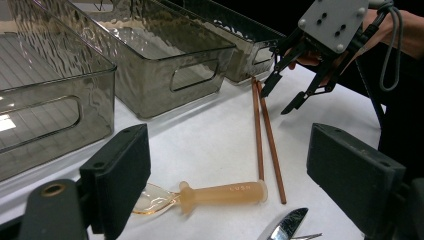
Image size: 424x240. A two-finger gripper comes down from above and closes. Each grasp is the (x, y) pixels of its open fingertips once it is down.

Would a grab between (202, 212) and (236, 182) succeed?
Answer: No

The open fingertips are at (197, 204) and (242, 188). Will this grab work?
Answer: No

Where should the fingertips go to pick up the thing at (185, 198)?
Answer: [[218, 178], [224, 216]]

